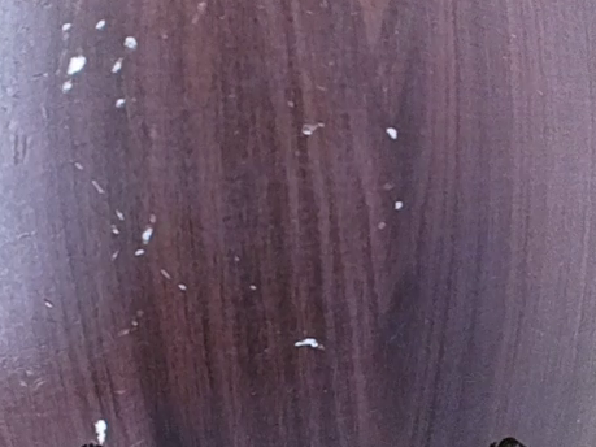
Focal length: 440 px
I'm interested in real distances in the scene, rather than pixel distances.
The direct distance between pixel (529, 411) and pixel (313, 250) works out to 12.3 centimetres.
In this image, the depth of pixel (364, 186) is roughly 12.6 centimetres.
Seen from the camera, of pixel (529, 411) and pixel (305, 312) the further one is pixel (529, 411).
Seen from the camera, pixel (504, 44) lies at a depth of 13.5 centimetres.
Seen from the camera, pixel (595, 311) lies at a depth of 16.3 centimetres.
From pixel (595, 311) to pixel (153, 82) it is 19.4 centimetres.
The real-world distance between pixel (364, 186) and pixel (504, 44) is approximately 7.6 centimetres.
